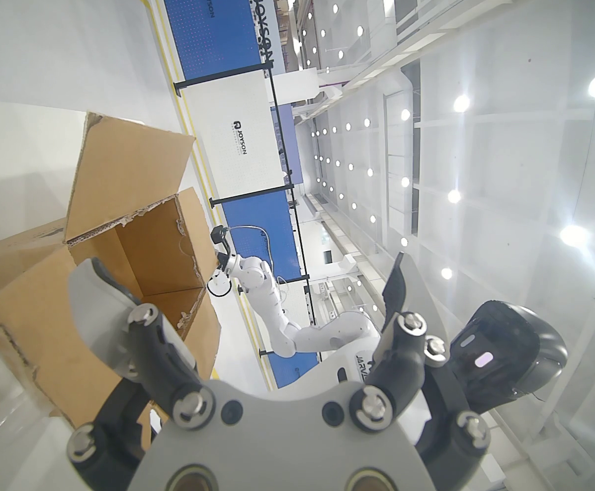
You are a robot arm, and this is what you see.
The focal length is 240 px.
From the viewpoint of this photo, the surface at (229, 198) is 10 feet away.
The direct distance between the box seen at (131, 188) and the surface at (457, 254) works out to 22 feet.
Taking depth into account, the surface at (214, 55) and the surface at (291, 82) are 16 feet apart.
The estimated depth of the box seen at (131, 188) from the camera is 1 foot.
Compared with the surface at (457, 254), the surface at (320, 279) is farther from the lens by 7 feet.
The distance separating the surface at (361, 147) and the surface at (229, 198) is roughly 20 feet.
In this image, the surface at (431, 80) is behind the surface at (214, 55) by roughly 9 feet.
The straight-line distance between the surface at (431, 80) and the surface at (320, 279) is 19 feet.
